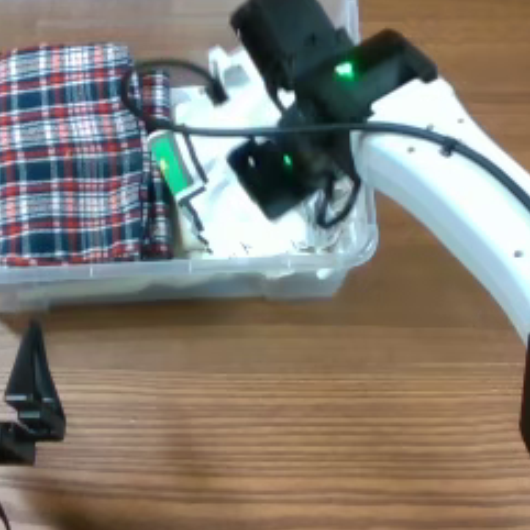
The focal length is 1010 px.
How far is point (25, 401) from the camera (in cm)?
68.4
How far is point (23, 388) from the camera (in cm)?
69.0
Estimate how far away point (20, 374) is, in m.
0.699
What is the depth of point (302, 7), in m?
0.654
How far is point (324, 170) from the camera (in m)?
0.724
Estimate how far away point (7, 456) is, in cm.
71.4
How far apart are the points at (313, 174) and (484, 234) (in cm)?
23.3
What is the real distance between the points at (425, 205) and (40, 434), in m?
0.336
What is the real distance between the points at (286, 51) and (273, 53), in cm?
2.2
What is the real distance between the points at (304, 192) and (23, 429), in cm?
27.6
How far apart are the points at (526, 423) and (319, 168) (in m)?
0.256
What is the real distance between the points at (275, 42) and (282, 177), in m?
0.128
